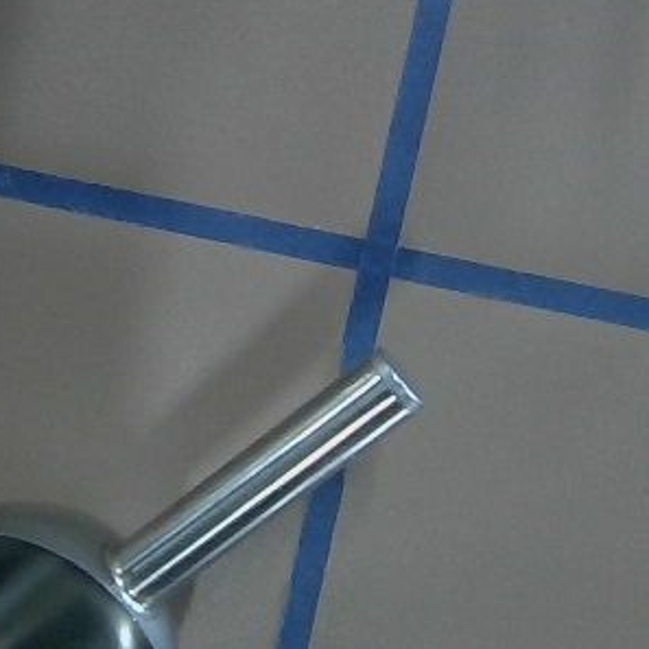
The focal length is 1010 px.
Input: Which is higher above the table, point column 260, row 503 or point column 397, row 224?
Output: Point column 260, row 503.
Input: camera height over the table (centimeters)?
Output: ~30.7 centimeters.
